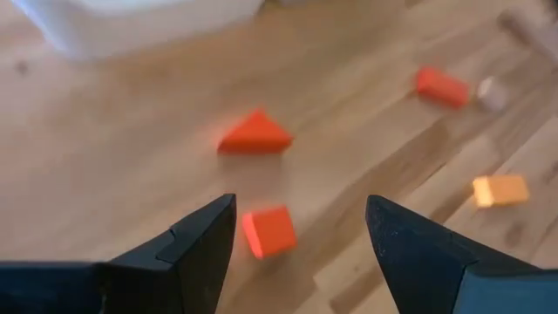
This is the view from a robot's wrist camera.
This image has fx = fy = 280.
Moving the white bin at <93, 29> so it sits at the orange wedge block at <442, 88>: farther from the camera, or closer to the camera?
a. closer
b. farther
b
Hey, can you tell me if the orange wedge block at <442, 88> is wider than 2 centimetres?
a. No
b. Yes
b
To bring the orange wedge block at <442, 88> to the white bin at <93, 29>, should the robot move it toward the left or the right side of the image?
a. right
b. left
b
